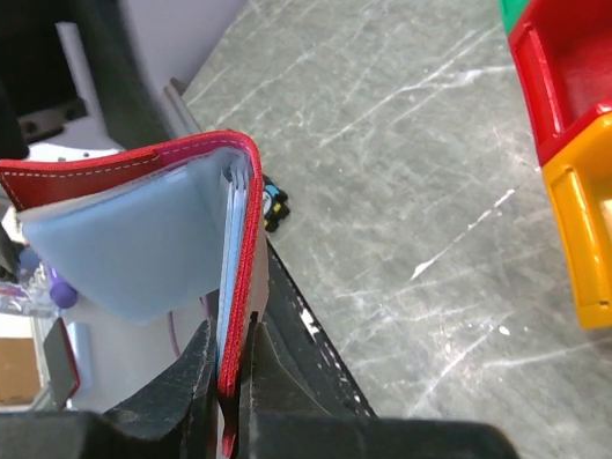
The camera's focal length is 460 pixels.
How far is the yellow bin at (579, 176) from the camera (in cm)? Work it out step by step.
Actual span ≈ 12.0 cm
Opposite edges: (578, 135), (578, 319)
Span in pixels = 319 − 135 = 184 px
Depth = focal length × actual span ÷ span in pixels = 460 × 12.0 ÷ 184 = 30.0 cm
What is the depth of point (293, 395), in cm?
8.5
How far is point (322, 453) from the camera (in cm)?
3.2
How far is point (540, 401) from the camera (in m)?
0.332
